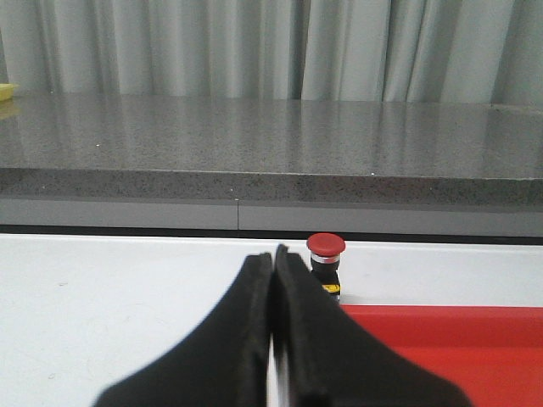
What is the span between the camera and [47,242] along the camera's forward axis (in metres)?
0.56

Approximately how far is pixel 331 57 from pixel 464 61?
35.4cm

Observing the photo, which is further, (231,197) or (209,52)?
(209,52)

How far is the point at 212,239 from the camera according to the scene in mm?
569

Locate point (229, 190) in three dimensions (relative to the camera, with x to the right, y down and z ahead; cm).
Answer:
(-5.6, 0.7, 54.8)

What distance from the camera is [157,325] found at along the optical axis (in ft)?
1.33

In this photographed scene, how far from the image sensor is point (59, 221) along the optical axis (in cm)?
58.2

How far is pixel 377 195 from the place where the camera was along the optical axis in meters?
0.55

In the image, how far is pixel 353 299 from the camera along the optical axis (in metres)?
0.45

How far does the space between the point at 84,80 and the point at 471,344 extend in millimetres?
1116

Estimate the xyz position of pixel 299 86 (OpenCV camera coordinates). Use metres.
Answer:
(0.074, -0.262, 1.115)

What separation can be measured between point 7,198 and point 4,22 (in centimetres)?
72.2

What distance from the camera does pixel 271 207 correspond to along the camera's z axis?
56.3cm

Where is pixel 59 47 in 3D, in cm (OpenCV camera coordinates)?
(-54.9, -35.6, 108.4)

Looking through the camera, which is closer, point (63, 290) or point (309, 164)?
point (63, 290)

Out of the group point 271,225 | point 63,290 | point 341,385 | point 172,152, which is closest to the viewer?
point 341,385

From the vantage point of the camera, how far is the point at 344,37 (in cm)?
107.1

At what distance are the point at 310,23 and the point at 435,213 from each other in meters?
0.66

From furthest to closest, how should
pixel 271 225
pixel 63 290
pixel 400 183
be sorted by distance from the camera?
pixel 271 225 → pixel 400 183 → pixel 63 290

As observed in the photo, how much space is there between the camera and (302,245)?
556mm

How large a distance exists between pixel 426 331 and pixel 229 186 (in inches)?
11.39

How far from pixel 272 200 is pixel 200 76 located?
2.226ft

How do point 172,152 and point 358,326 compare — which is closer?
point 358,326
